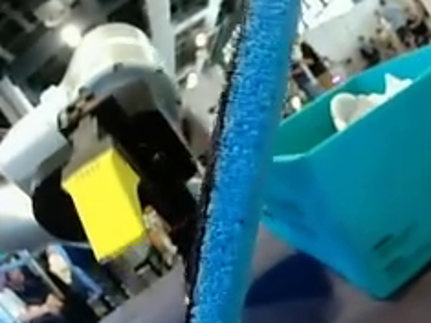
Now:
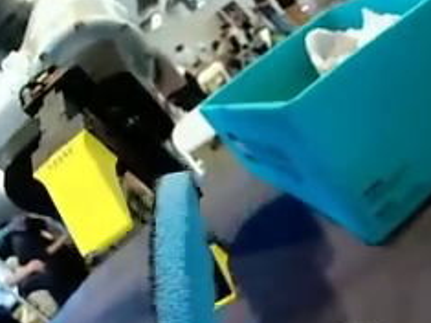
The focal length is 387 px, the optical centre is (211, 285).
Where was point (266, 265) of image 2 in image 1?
[274, 316]
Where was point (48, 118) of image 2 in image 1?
[81, 139]
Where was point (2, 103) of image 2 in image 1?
[37, 133]
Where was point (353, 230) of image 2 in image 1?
[361, 284]
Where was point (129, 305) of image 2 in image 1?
out of view
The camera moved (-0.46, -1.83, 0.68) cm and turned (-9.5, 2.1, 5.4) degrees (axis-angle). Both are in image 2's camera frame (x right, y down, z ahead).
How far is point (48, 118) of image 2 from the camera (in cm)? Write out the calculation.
Match in image 1: (81, 139)
Lens distortion: too large to triangulate
Estimated depth ≈ 13.9 cm
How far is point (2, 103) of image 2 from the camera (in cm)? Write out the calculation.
Match in image 1: (37, 133)
Lens distortion: too large to triangulate
Estimated depth ≈ 28.1 cm
